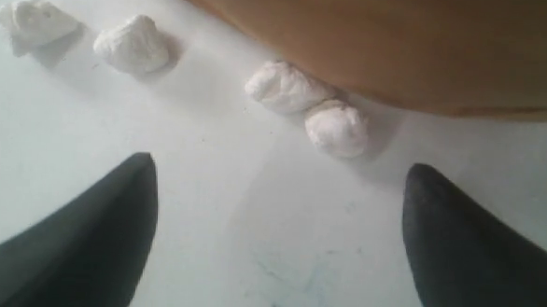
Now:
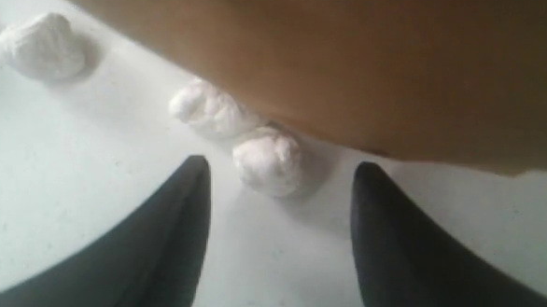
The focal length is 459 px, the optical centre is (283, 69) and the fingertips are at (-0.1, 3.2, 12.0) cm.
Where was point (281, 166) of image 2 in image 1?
[353, 129]
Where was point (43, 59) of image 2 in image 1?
[136, 54]
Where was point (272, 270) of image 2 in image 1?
[347, 221]
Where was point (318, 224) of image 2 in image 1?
[386, 179]
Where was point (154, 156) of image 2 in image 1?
[235, 131]
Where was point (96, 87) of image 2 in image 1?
[179, 76]
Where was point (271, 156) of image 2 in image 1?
[343, 121]
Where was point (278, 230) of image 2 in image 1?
[351, 186]
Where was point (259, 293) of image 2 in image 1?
[338, 242]
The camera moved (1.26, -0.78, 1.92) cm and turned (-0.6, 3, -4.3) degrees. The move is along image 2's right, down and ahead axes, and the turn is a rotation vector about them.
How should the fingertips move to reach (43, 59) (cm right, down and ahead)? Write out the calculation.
Same point in image 1: (136, 54)
Lens distortion: small
Without the rotation = (136, 54) rotated by (0.6, -3, 4.3) degrees = (111, 37)
Disparity in x = 111 - 43 = 68 px
Pixels from centre = 111 - 283 = -172 px
Depth = (focal length × move right - pixels from centre × move ahead) / disparity = (459 × 1.26 - (-172) × 1.92) / 68 = (578.34 - (-330.24)) / 68 = 908.58 / 68 = 13.4 cm
Right of the camera = (x - centre x) × depth / focal length = (43 - 283) × 13.4 / 459 = -7.0 cm
Down from the camera = (y - centre y) × depth / focal length = (59 - 69) × 13.4 / 459 = -0.3 cm
Offset = (right, down, depth) - fingertips = (-7.0, -0.3, 13.4) - (-0.1, 3.2, 12.0) = (-6.9, -3.5, 1.4) cm
Between the fingers? no
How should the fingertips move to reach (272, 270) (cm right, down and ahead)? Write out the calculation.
Same point in image 1: (347, 221)
Lens distortion: small
Without the rotation = (347, 221) rotated by (0.6, -3, 4.3) degrees = (311, 218)
Disparity in y = 218 - 270 = -52 px
Pixels from centre = 218 - 69 = 149 px
Depth = (focal length × move down - pixels from centre × move ahead) / disparity = (459 × (-0.78) - 149 × 1.92) / (-52) = (-358.02 - 286.08) / (-52) = -644.1 / (-52) = 12.4 cm
Right of the camera = (x - centre x) × depth / focal length = (272 - 283) × 12.4 / 459 = -0.3 cm
Down from the camera = (y - centre y) × depth / focal length = (270 - 69) × 12.4 / 459 = 5.4 cm
Offset = (right, down, depth) - fingertips = (-0.3, 5.4, 12.4) - (-0.1, 3.2, 12.0) = (-0.2, 2.2, 0.4) cm
Between the fingers? no
